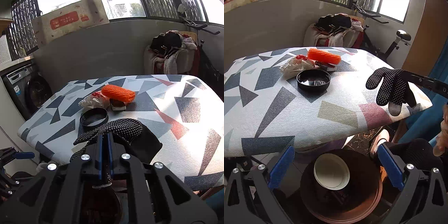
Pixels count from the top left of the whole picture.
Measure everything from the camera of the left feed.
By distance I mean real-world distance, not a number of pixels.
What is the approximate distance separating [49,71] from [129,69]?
3.362 ft

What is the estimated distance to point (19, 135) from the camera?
381 millimetres

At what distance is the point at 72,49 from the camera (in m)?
1.023

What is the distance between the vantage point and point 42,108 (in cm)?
53.3

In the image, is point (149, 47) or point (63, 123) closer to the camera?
point (63, 123)

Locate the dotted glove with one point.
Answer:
(118, 125)

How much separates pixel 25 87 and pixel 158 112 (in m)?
1.077

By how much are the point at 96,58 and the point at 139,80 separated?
84.0 centimetres

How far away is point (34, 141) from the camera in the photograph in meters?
0.315

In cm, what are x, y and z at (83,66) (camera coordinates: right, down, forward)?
(-34.4, -55.6, 118.0)

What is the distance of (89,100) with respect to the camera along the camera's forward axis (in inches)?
15.56

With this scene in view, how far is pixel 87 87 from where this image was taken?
0.623 meters

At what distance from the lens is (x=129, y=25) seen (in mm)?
937

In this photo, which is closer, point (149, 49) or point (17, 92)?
point (17, 92)

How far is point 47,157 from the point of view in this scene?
264mm

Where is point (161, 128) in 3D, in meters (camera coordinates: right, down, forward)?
(0.132, 0.043, 0.256)

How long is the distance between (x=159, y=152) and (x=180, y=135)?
75mm

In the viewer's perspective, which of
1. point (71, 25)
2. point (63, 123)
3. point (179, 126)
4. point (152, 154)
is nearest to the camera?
point (152, 154)
